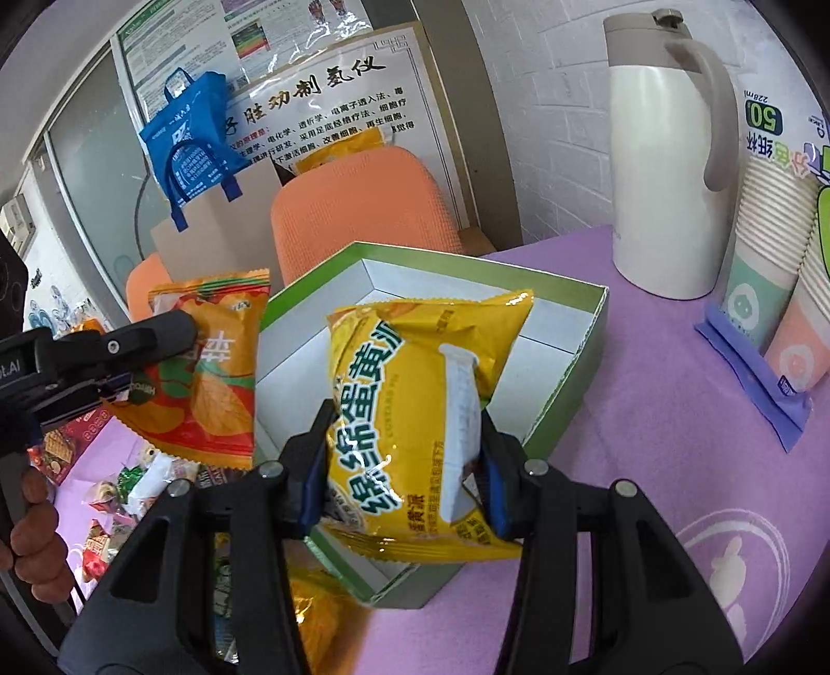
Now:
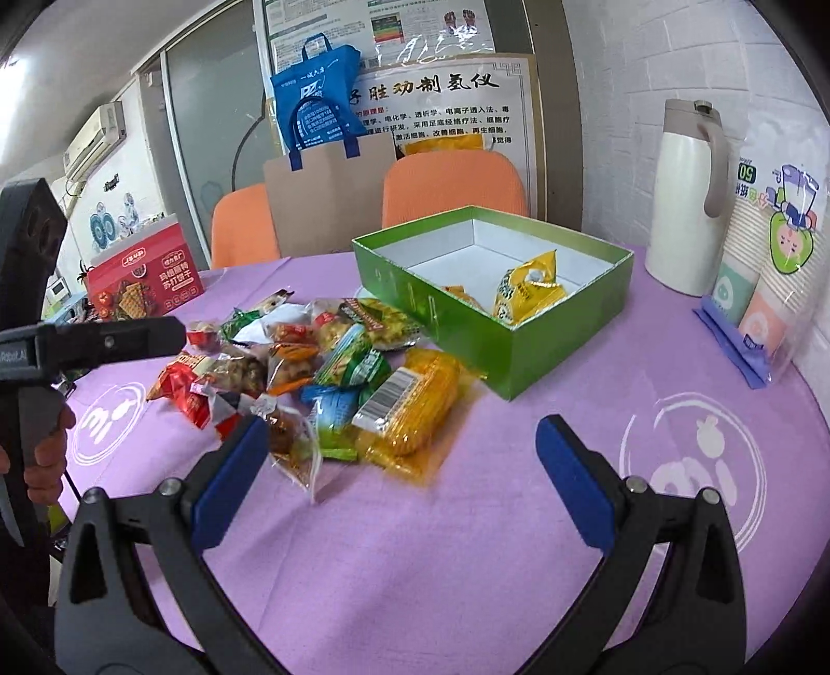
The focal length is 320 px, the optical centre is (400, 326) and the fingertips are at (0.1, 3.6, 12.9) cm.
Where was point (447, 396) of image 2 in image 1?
[323, 632]
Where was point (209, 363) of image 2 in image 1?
[112, 545]
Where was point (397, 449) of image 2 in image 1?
out of view
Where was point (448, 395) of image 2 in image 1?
[325, 630]
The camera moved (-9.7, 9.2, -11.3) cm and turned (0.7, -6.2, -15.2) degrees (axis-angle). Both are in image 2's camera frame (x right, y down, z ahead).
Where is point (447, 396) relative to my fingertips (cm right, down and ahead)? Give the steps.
In image 1: (323, 632)
Lens distortion: too large to triangulate
Depth ≈ 20.6 cm
Right of the camera = (x - centre x) × depth / focal length = (447 - 400) × 20.6 / 320 = 3.0 cm
Down from the camera = (y - centre y) × depth / focal length = (396 - 326) × 20.6 / 320 = 4.5 cm
Offset = (right, down, depth) - fingertips = (3.0, 4.5, 20.6) - (0.1, 3.6, 12.9) = (2.9, 0.9, 7.7) cm
If I closed now, would that point be between the fingertips? no
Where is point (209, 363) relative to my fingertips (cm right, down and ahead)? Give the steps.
In image 1: (112, 545)
Lens distortion: too large to triangulate
Depth ≈ 28.6 cm
Right of the camera ≈ -19.6 cm
Down from the camera ≈ 3.7 cm
Offset = (right, down, depth) - fingertips = (-19.6, 3.7, 28.6) - (0.1, 3.6, 12.9) = (-19.7, 0.1, 15.7) cm
If I closed now, would that point be between the fingertips? no
